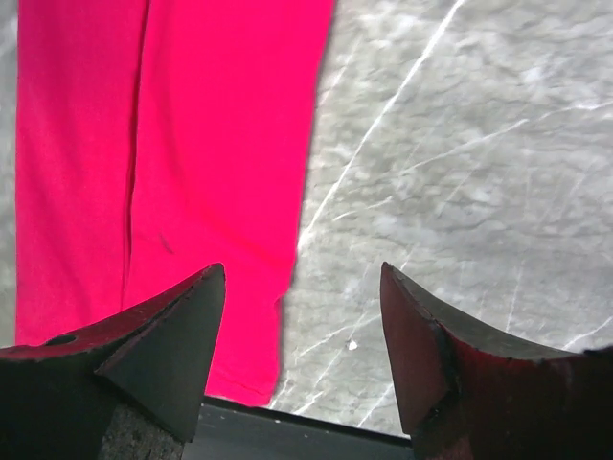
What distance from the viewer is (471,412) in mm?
64

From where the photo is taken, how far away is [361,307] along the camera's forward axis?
0.29 metres

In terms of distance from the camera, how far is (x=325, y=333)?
299 millimetres

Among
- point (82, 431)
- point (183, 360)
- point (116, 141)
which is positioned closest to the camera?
point (82, 431)

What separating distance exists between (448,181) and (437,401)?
0.705ft

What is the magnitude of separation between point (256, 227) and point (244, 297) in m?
0.06

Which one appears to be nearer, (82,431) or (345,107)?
(82,431)

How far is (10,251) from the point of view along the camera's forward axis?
0.996ft

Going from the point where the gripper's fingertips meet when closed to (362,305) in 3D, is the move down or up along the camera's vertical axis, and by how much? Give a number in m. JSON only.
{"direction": "down", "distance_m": 0.041}

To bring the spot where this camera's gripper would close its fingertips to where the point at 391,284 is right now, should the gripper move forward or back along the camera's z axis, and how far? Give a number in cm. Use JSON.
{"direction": "back", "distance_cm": 2.0}

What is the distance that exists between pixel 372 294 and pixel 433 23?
0.20 metres

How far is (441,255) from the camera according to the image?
28.1 cm

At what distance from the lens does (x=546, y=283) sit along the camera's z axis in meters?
0.28

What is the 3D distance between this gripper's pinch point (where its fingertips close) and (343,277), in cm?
14.4

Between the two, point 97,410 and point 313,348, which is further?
point 313,348

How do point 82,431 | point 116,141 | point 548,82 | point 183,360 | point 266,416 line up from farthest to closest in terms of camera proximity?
1. point 266,416
2. point 116,141
3. point 548,82
4. point 183,360
5. point 82,431

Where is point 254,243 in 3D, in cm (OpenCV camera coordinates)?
(-4.5, 1.2, 28.6)

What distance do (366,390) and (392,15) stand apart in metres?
0.28

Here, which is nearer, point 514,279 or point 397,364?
point 397,364

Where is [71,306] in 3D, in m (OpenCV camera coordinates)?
(-0.198, 0.064, 0.304)

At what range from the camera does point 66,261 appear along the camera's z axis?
29.8 cm

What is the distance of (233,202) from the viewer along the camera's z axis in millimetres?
280

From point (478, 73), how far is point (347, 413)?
0.28m

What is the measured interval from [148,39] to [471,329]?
27.8 centimetres

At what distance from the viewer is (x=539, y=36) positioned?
248mm

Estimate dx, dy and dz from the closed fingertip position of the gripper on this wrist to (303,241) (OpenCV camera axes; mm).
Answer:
(-3, -9, 137)

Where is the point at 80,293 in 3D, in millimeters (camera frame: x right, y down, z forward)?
(-189, 53, 302)
